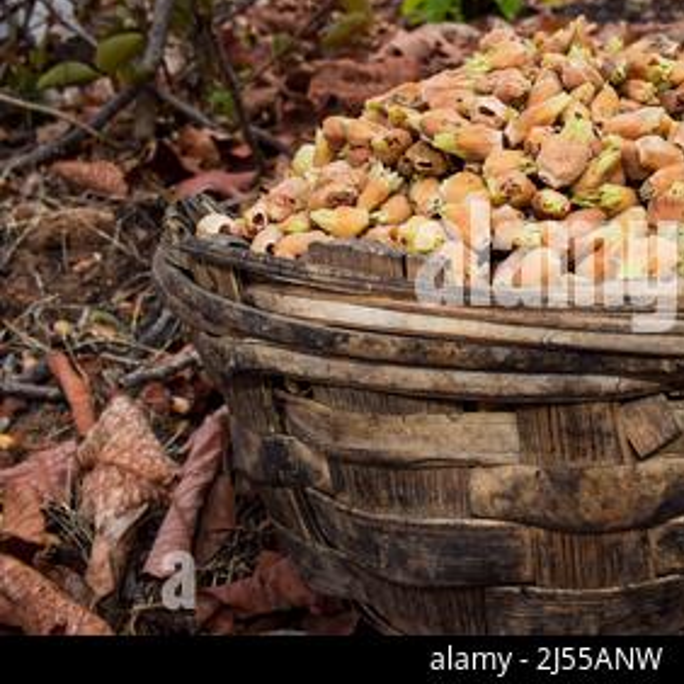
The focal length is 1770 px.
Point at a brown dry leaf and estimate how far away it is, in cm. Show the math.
Position in the image: (120, 486)
Edges: (103, 595), (132, 401)
Size in the image = √((132 − 103)² + (595 − 401)²) = 196 px
Real size ≈ 10.7 cm
Distance = focal length × real size / size in the image = 1770 × 10.7 / 196 = 96.6 cm
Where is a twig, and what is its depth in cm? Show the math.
Position in the image: (234, 93)
Edges: (207, 25), (263, 168)
Size in the image = √((263 − 207)² + (168 − 25)²) = 154 px
Real size ≈ 10.1 cm
Distance = focal length × real size / size in the image = 1770 × 10.1 / 154 = 116.1 cm
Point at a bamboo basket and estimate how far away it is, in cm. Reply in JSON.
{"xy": [590, 428], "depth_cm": 78.0}
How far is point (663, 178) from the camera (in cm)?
84.2
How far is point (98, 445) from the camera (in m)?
0.98
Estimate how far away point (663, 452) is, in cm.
78.6
